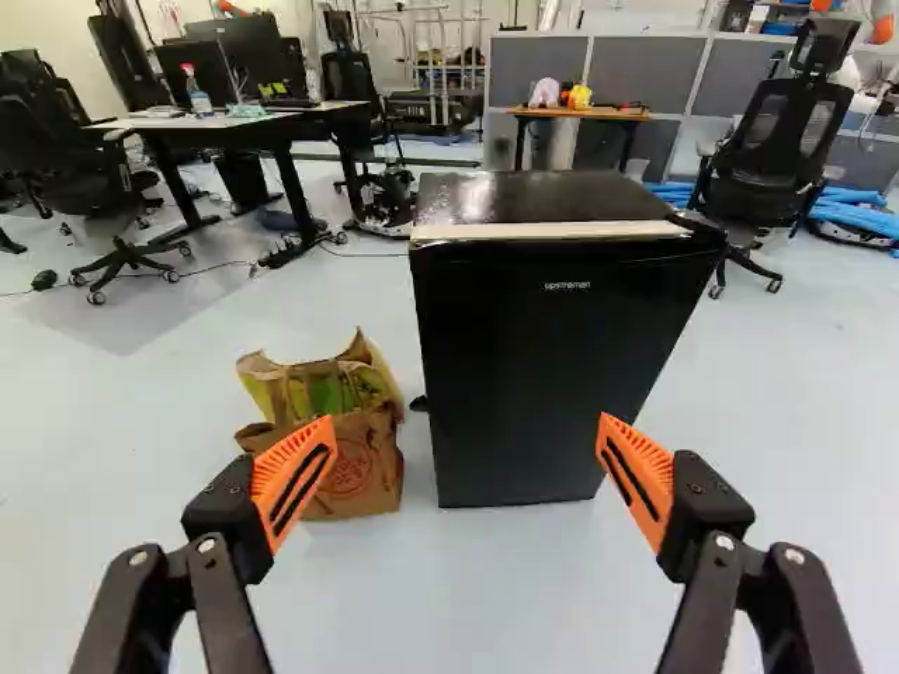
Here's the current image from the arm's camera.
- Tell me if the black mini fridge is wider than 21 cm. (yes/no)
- yes
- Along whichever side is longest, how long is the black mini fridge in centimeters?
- around 86.2 cm
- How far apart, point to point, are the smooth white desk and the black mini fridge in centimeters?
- around 188.4 cm
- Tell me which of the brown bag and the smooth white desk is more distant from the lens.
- the smooth white desk
